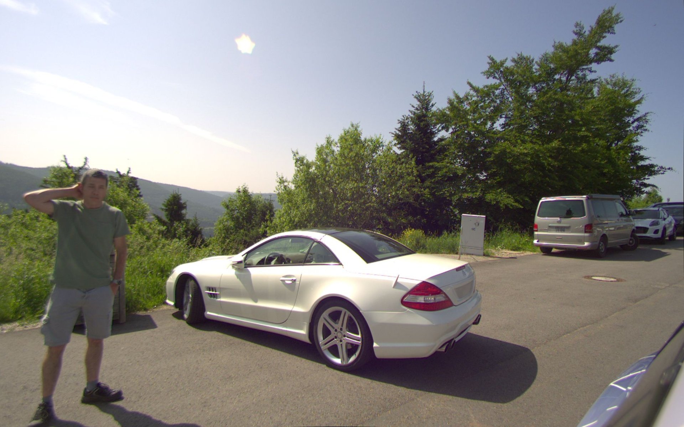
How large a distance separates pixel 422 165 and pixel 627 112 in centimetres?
1375

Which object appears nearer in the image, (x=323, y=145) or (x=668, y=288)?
(x=668, y=288)

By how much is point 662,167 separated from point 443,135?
14.7 metres

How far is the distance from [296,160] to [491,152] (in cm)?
993

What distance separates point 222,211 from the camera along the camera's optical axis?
96.3 feet

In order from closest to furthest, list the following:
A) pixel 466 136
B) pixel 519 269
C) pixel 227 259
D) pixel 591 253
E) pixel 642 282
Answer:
1. pixel 227 259
2. pixel 642 282
3. pixel 519 269
4. pixel 591 253
5. pixel 466 136

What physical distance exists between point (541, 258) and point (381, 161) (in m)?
7.12

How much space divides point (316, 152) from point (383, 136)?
410cm

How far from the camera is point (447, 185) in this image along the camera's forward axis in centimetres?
1717

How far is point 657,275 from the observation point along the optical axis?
318 inches

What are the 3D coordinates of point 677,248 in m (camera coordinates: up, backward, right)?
(-1.37, -13.07, 12.57)

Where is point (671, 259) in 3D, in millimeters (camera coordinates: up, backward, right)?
(-1417, -10423, 9840)

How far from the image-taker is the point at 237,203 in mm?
29155

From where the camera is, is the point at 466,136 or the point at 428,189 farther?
the point at 428,189

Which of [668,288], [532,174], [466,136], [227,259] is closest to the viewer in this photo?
[227,259]

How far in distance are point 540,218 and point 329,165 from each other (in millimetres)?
10084

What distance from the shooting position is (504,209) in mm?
17411

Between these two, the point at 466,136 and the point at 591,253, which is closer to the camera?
the point at 591,253

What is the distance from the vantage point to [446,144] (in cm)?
1922

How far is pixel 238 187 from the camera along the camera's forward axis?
30837mm

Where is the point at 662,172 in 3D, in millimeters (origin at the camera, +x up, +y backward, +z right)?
(2266, -22369, 20525)

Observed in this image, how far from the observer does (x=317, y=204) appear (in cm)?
1742

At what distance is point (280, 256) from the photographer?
4.67m
